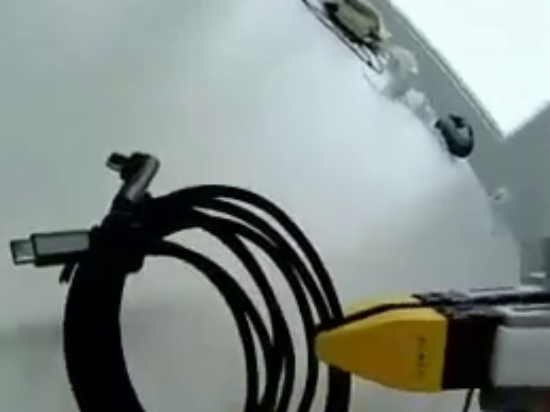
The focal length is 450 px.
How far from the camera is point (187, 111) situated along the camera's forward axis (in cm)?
32.4

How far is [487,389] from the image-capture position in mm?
141

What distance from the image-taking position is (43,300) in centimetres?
15.6

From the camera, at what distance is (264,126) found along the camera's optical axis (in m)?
0.402

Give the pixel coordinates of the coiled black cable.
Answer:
(200, 351)

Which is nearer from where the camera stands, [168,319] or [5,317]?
[5,317]

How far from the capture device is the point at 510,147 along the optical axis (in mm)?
1895

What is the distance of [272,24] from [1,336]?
663mm

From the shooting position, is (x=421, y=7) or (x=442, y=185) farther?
(x=421, y=7)

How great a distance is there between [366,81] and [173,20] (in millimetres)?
595

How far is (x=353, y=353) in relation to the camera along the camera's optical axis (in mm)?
146

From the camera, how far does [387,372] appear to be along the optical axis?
14.3cm

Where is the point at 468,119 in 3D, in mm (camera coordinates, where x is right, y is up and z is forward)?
(944, 418, 1997)

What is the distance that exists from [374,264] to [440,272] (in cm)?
18.2

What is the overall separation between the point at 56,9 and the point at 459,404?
48.8 centimetres

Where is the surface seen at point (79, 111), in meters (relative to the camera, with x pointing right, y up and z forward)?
(-0.111, 0.057, 0.240)

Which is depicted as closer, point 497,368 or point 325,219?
point 497,368

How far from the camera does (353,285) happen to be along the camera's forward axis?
34.3 centimetres
